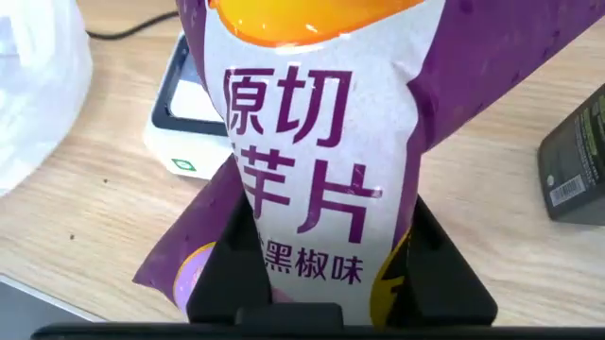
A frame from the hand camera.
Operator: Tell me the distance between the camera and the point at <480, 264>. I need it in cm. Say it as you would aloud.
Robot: twenty-one centimetres
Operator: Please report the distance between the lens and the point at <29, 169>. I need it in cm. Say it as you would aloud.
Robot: twenty-nine centimetres
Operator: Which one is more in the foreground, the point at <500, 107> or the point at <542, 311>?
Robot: the point at <542, 311>
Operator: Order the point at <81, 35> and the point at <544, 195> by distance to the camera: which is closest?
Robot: the point at <544, 195>
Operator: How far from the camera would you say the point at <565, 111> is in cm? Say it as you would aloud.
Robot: twenty-six centimetres
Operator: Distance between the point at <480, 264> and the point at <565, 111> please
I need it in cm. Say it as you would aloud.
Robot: sixteen centimetres
